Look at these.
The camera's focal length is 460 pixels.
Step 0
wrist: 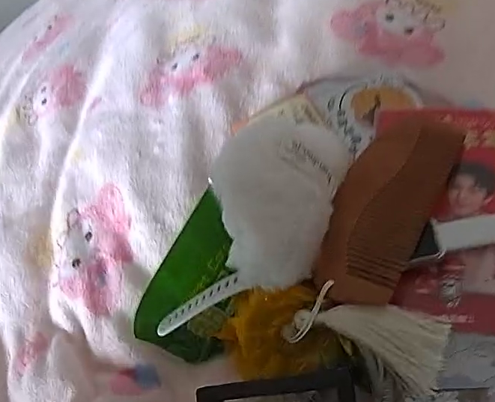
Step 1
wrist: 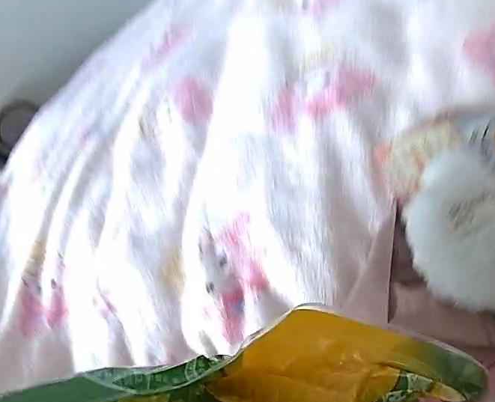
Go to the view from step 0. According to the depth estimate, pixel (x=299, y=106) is 29 cm from the camera.
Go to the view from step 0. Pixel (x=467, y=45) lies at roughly 28 cm from the camera.
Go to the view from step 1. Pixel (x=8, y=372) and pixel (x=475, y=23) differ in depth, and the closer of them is pixel (x=475, y=23).
